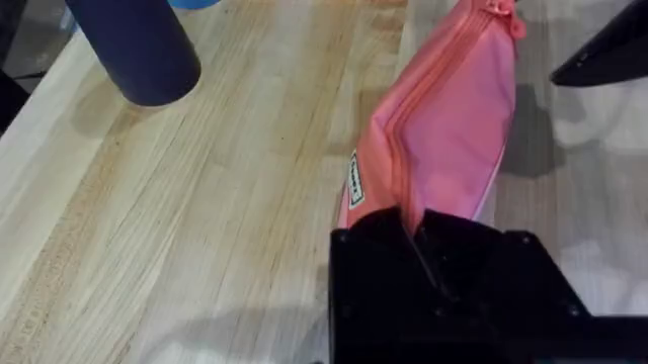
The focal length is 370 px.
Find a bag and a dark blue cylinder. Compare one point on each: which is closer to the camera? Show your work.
Bag: pixel (426, 158), depth ≈ 22.3 cm
Dark blue cylinder: pixel (136, 35), depth ≈ 27.1 cm
Depths: 22.3 < 27.1
Closer to the camera: bag
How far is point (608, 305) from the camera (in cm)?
24.6
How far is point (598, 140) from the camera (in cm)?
30.2
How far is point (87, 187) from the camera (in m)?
0.29
